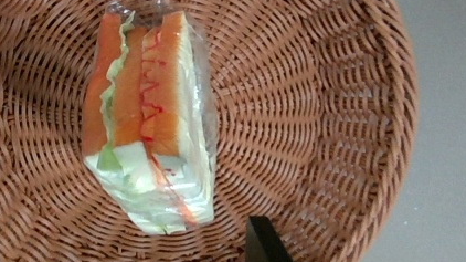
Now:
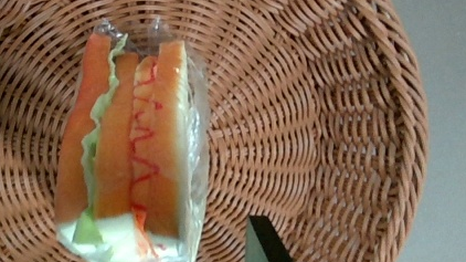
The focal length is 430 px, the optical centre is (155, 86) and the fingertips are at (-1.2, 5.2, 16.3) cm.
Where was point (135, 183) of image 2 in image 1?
[144, 121]
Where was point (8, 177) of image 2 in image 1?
[47, 146]
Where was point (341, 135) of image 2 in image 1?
[340, 83]
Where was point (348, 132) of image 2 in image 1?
[345, 79]
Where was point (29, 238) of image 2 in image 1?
[70, 198]
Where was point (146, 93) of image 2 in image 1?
[152, 55]
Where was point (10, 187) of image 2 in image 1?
[49, 155]
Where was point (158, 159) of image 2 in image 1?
[162, 101]
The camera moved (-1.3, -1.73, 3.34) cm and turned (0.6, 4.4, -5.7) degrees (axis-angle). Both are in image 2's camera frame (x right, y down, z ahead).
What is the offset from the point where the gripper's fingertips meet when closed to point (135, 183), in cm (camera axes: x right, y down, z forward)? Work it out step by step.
Same point in image 1: (144, 121)
Lens distortion: small
Without the rotation = (144, 121) rotated by (-0.6, -4.4, 5.7) degrees = (107, 123)
Disparity in y = 123 - 183 = -60 px
Pixels from centre = 123 - 86 = 37 px
Depth = (focal length * move down - pixels from centre * move ahead) / disparity = (430 * (-1.73) - 37 * 3.34) / (-60) = (-743.9 - 123.58) / (-60) = -867.48 / (-60) = 14.5 cm
Right of the camera = (x - centre x) * depth / focal length = (135 - 155) * 14.5 / 430 = -0.7 cm
Down from the camera = (y - centre y) * depth / focal length = (183 - 86) * 14.5 / 430 = 3.3 cm
Offset = (right, down, depth) - fingertips = (-0.7, 3.3, 14.5) - (-1.2, 5.2, 16.3) = (0.5, -1.9, -1.8) cm
Between the fingers? no
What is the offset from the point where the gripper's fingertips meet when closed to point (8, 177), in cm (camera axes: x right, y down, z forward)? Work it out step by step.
Same point in image 1: (47, 146)
Lens distortion: small
Without the rotation = (47, 146) rotated by (-0.6, -4.4, 5.7) degrees = (5, 139)
Disparity in y = 139 - 177 = -38 px
Pixels from centre = 139 - 86 = 53 px
Depth = (focal length * move down - pixels from centre * move ahead) / disparity = (430 * (-1.73) - 53 * 3.34) / (-38) = (-743.9 - 177.02) / (-38) = -920.92 / (-38) = 24.2 cm
Right of the camera = (x - centre x) * depth / focal length = (8 - 155) * 24.2 / 430 = -8.3 cm
Down from the camera = (y - centre y) * depth / focal length = (177 - 86) * 24.2 / 430 = 5.1 cm
Offset = (right, down, depth) - fingertips = (-8.3, 5.1, 24.2) - (-1.2, 5.2, 16.3) = (-7.1, -0.1, 7.9) cm
Between the fingers? no
